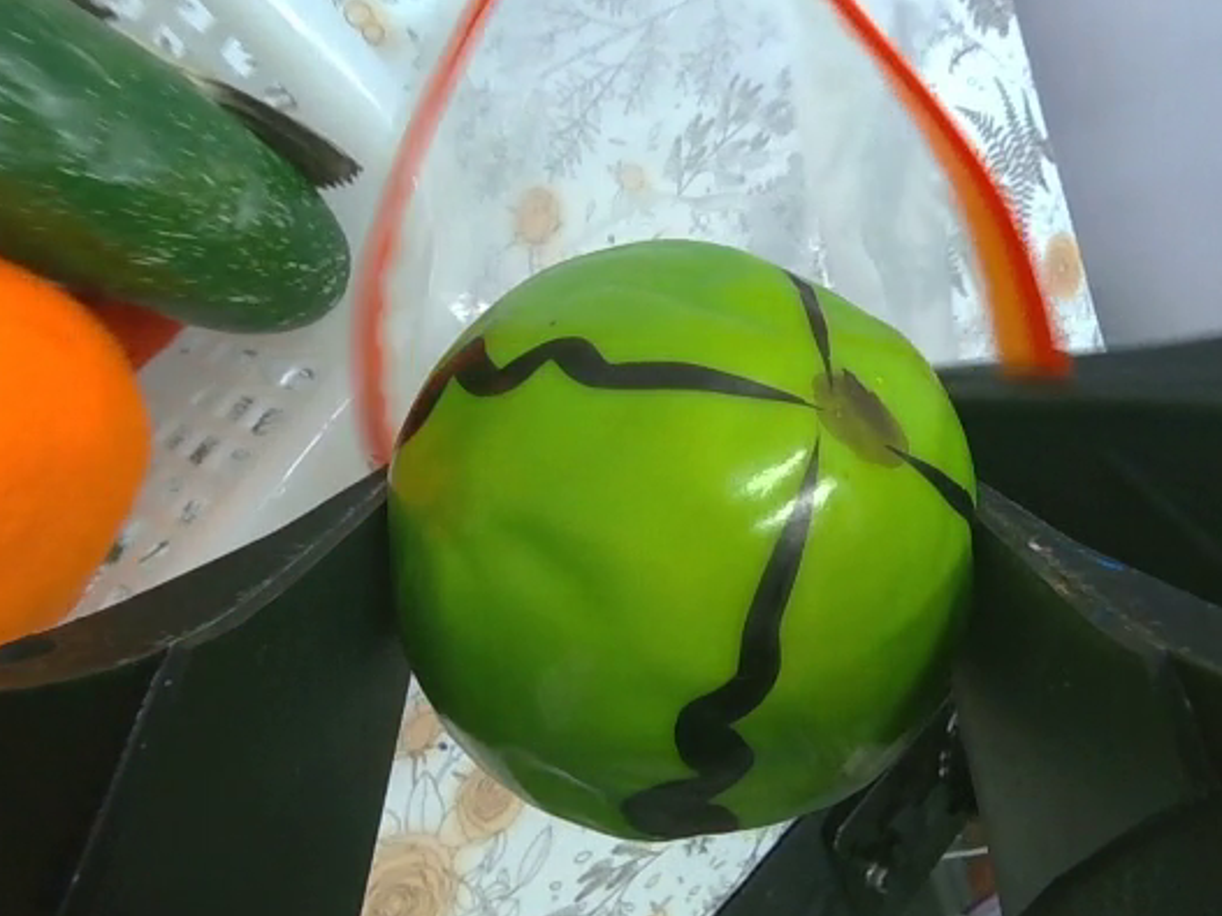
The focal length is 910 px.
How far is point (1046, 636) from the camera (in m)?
0.098
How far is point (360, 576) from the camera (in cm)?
11.3
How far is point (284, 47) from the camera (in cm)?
16.8
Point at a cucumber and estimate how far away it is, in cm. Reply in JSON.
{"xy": [133, 179], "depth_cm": 15.1}
